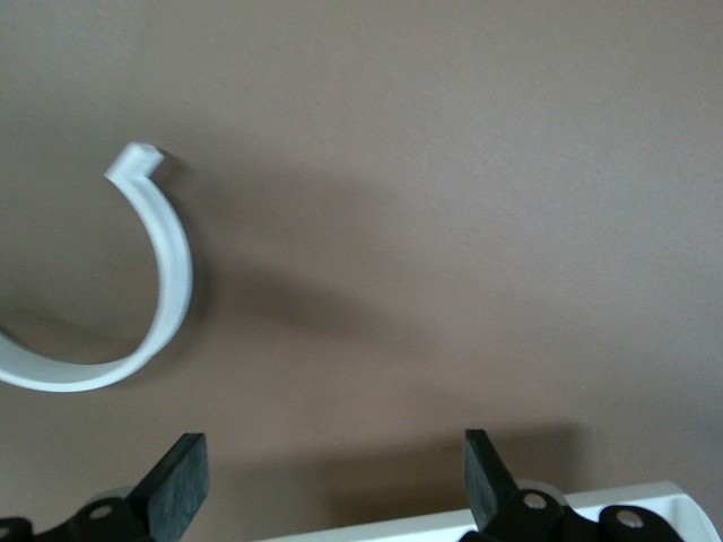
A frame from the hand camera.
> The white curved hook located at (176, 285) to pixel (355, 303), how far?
It's about 4.3 in.
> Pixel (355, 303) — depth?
11.1 in, roughly.
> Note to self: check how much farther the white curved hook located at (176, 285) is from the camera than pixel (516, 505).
About 6.4 in further away.
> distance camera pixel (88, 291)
Its depth is about 11.1 in.
